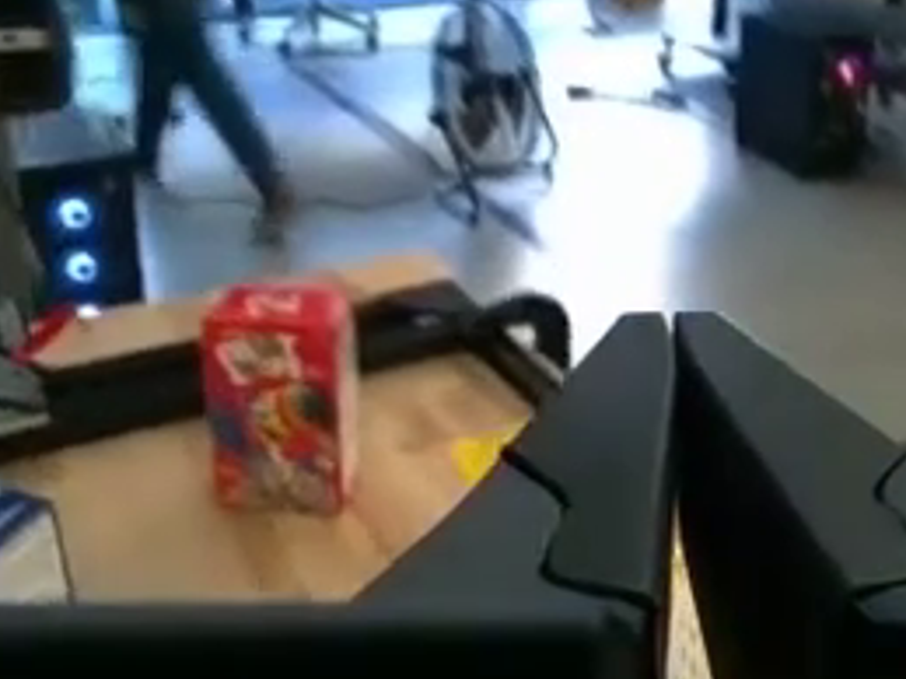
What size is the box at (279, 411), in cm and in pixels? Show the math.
Actual span ≈ 12.6 cm
Edge pixels: (279, 285), (279, 505)
Span in pixels = 505 - 285 = 220 px
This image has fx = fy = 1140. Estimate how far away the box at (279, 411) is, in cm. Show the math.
Distance = focal length · actual span / span in pixels = 1140 · 12.6 / 220 = 65.3 cm
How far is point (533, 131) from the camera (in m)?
3.697
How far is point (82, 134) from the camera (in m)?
2.457
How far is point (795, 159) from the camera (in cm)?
374.3
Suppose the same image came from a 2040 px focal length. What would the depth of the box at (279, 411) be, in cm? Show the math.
Distance = focal length · actual span / span in pixels = 2040 · 12.6 / 220 = 116.8 cm
